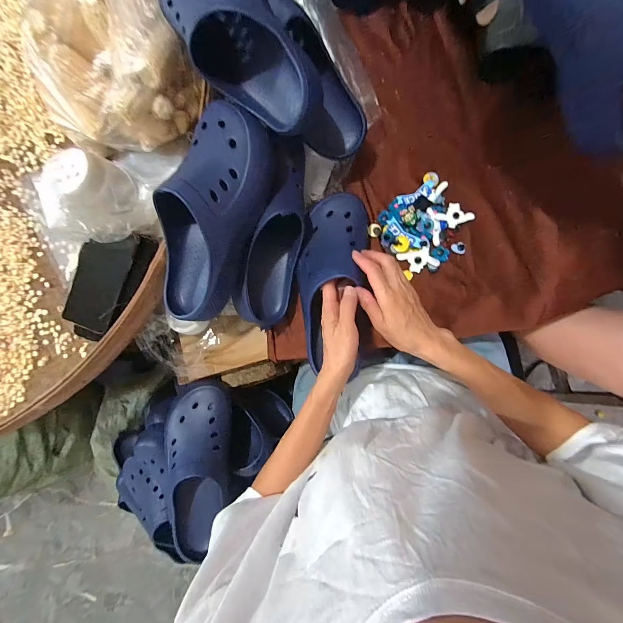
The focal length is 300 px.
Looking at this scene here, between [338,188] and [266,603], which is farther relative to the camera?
[338,188]

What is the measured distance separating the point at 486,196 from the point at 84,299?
0.683 meters

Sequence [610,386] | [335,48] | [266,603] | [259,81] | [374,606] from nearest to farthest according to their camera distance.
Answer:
[374,606]
[266,603]
[259,81]
[335,48]
[610,386]

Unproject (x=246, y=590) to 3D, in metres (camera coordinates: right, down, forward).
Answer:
(-0.050, 0.214, 0.240)

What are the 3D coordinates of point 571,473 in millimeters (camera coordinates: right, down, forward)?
(264, 163, 316)

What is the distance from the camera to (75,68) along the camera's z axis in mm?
378

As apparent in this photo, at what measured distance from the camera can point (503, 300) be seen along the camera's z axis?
1.529 ft

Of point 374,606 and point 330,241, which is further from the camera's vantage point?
point 330,241

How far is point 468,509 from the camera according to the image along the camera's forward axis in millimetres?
210

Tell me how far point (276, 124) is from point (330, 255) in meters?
0.182

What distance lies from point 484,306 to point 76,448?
1372mm

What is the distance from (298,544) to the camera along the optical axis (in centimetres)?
25.0

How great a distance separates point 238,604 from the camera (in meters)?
0.230

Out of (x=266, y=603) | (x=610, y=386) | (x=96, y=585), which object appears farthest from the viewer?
(x=96, y=585)

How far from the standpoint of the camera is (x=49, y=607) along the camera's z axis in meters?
1.371

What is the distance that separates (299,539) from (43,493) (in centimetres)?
180.1

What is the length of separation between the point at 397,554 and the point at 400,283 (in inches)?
10.82

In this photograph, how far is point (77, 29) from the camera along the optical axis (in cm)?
37.6

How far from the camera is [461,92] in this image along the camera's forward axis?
486mm

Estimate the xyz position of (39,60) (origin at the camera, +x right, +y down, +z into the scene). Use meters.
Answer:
(-0.360, -0.333, 0.371)

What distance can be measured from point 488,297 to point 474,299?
0.070 feet

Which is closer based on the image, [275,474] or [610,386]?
[275,474]

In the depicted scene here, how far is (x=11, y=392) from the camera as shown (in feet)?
1.733
